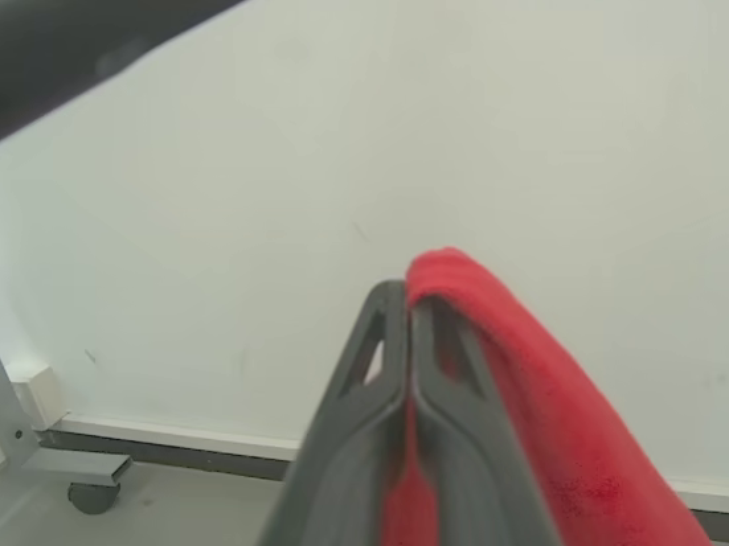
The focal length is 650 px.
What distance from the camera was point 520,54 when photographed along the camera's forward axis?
0.546m

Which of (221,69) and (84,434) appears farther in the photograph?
(84,434)

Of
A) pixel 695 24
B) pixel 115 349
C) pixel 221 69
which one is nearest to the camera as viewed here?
pixel 695 24

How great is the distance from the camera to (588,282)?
23.52 inches

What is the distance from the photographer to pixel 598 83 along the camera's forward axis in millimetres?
527

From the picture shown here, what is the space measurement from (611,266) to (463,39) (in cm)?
24.6

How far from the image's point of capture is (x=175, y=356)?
2.867ft

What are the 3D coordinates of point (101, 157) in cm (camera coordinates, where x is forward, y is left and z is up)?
(79.2, 30.4, 13.4)

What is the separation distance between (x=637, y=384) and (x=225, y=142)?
1.622 feet

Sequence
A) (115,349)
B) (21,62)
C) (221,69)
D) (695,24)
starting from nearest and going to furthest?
(21,62) < (695,24) < (221,69) < (115,349)

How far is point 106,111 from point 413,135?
1.205ft

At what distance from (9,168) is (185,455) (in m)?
0.440

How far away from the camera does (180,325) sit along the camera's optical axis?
0.848 metres

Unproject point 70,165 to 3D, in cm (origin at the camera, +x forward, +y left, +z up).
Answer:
(81.9, 35.0, 12.9)

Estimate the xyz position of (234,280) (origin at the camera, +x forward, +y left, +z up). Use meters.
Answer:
(0.781, 0.150, -0.009)

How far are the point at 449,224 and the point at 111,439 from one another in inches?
25.02

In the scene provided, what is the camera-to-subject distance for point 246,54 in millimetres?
658

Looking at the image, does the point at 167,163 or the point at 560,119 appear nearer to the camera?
the point at 560,119

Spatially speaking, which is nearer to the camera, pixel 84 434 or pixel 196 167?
pixel 196 167

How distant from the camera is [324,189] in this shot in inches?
26.85

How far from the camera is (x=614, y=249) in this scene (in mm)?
575

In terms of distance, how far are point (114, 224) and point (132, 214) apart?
0.034 m

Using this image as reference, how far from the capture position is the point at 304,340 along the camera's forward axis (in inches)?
30.42
